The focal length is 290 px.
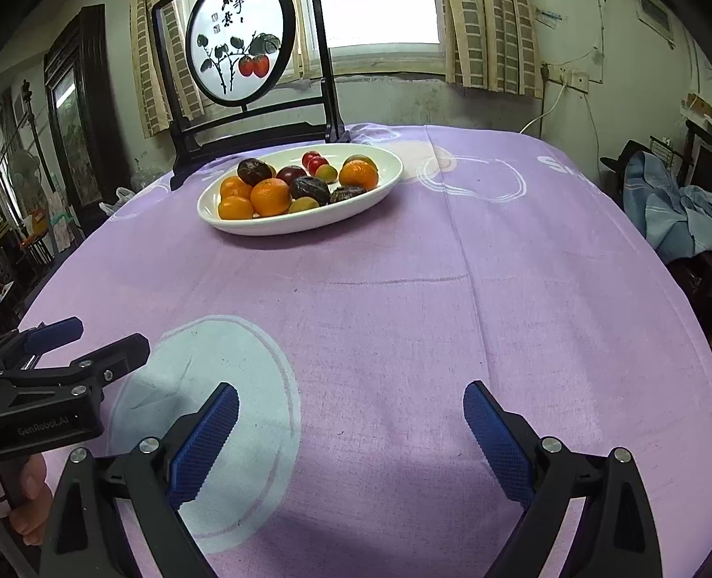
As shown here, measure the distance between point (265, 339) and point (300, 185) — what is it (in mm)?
169

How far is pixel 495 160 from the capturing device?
1.230ft

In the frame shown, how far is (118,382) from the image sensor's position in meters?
0.17

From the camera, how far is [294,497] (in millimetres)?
112

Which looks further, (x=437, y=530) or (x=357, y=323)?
(x=357, y=323)

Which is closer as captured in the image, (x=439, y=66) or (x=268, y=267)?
(x=268, y=267)

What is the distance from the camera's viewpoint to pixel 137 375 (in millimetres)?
170

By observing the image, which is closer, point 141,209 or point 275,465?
point 275,465

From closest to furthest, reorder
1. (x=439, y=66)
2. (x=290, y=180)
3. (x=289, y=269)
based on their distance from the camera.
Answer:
(x=289, y=269), (x=290, y=180), (x=439, y=66)

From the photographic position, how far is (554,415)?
12.3 cm

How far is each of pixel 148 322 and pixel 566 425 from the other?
0.32 metres

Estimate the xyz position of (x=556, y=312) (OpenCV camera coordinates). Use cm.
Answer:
(14.6, 1.5, 17.4)

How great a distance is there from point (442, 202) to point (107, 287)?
41.4 cm

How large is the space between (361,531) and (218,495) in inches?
3.02

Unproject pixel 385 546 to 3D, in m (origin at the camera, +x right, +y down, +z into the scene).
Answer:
(0.014, 0.115, 0.091)

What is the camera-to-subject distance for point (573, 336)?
157mm

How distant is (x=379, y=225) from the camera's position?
0.917 feet

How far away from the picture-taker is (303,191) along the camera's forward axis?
279 millimetres

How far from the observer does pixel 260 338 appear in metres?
0.19

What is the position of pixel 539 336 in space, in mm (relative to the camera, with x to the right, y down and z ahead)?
(122, 30, 163)

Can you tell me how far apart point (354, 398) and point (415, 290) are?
0.09 m

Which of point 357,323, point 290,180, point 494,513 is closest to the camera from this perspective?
point 494,513

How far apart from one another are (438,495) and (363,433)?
0.05 metres
